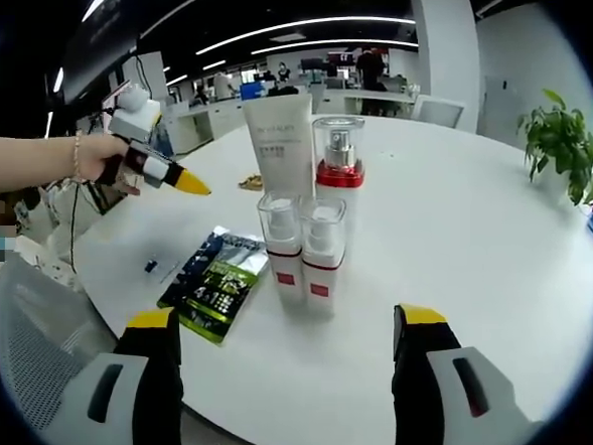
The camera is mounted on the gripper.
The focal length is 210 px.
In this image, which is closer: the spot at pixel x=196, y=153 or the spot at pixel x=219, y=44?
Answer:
The spot at pixel x=196, y=153
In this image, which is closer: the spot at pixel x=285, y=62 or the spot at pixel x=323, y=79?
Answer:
The spot at pixel x=323, y=79
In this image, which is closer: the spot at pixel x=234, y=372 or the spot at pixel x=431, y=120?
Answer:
The spot at pixel x=234, y=372
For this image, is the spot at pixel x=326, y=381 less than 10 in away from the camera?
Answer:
Yes
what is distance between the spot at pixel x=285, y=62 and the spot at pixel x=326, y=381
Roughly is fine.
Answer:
Roughly 234 in
